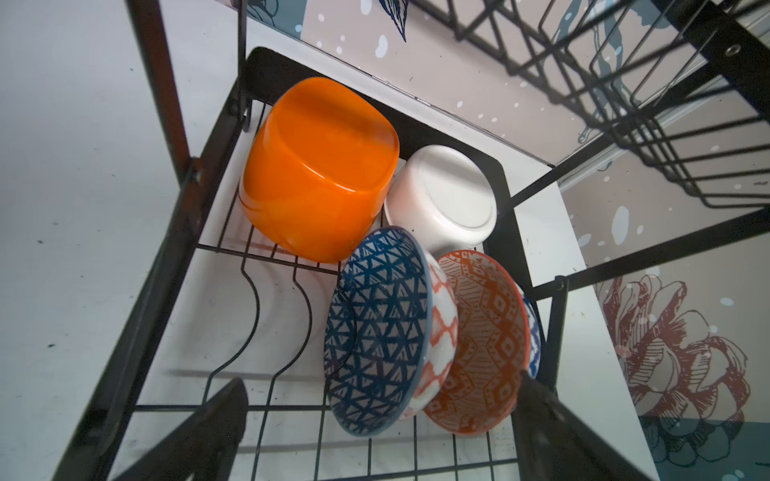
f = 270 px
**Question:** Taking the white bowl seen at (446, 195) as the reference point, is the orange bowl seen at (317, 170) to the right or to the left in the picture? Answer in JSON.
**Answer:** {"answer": "left"}

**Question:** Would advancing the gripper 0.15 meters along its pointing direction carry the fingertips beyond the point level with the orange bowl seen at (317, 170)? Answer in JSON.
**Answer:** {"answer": true}

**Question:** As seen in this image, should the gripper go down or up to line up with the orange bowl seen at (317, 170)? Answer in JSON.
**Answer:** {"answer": "up"}

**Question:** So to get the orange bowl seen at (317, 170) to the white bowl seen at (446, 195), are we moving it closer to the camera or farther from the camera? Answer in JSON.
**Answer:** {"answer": "farther"}

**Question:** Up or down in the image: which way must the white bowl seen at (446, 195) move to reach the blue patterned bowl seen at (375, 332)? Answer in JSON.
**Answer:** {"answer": "down"}

